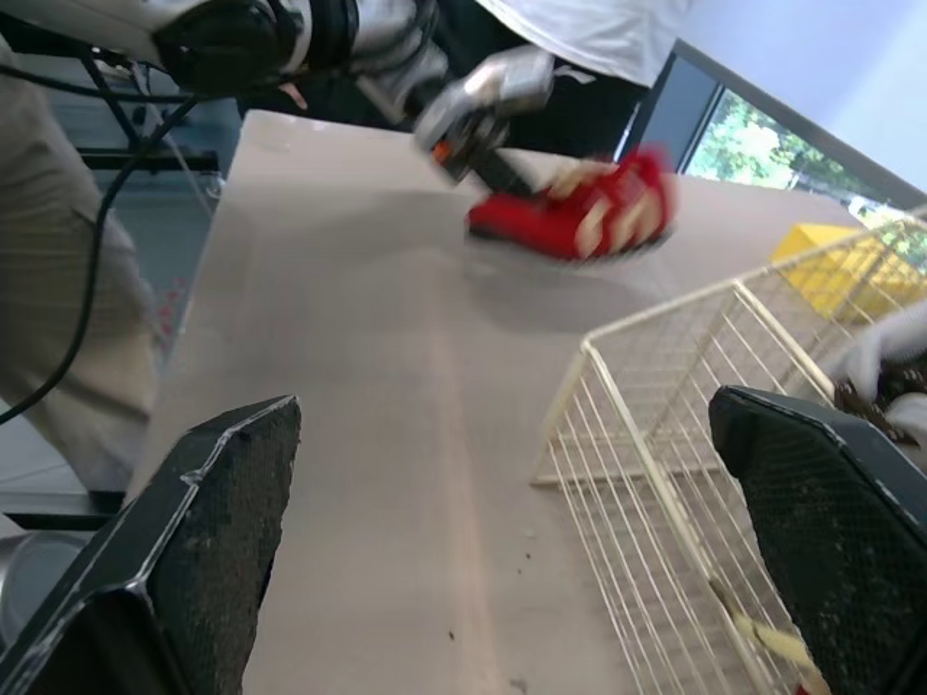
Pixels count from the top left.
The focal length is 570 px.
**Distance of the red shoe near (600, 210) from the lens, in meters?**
0.404 m

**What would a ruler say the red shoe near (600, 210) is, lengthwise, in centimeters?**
16.1 cm

